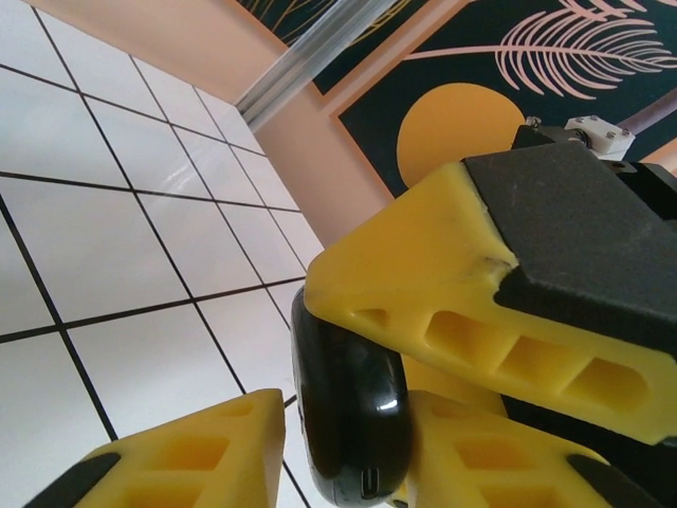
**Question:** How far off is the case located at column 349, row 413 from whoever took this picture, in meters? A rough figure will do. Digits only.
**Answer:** 0.07

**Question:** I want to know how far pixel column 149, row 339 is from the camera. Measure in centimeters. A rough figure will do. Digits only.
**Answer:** 25

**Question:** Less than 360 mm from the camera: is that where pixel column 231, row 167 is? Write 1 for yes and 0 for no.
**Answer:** 0

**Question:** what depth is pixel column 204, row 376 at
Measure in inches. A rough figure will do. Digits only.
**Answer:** 11

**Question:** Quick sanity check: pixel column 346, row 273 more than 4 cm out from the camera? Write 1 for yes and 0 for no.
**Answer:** 1

